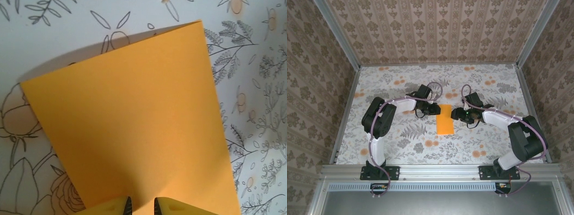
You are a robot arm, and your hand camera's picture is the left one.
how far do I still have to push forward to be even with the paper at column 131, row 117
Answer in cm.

2.0 cm

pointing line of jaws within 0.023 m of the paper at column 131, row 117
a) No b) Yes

a

